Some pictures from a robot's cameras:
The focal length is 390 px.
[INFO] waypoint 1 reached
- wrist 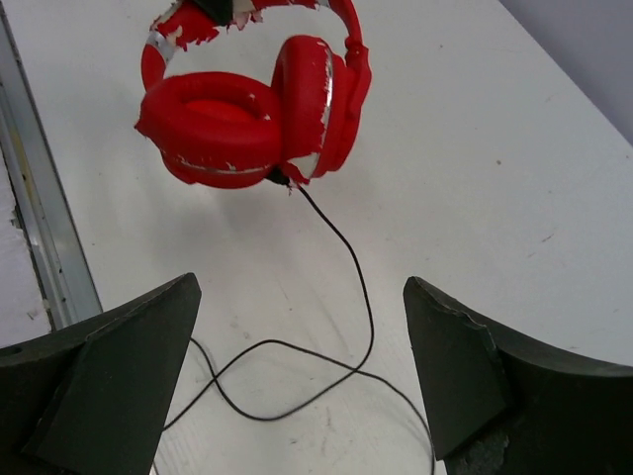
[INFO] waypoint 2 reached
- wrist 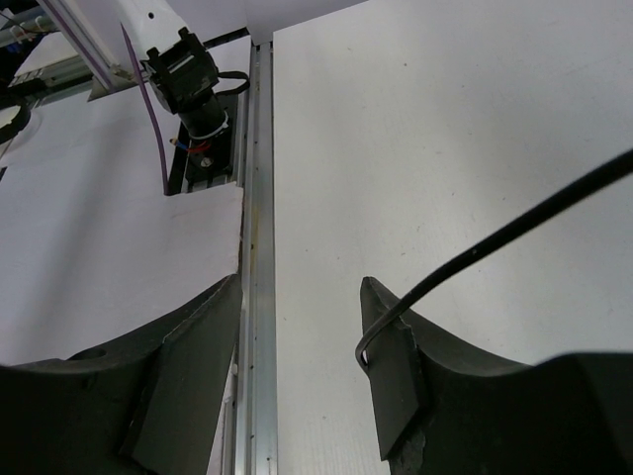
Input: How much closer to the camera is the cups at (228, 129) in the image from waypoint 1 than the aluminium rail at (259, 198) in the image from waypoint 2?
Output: 11.0 inches
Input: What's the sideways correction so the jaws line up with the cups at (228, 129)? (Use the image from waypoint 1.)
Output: left 1.7 inches
